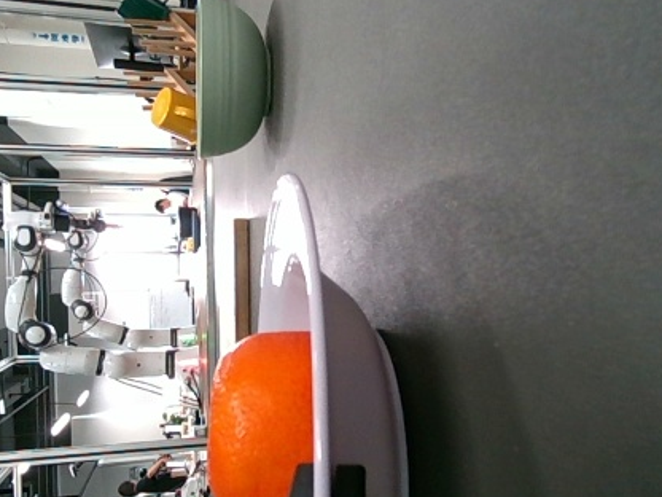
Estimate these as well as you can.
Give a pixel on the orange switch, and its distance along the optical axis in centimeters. Not in view
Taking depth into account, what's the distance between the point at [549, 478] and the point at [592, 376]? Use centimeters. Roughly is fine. 3 centimeters
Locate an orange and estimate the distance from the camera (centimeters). [260, 422], 18 centimeters
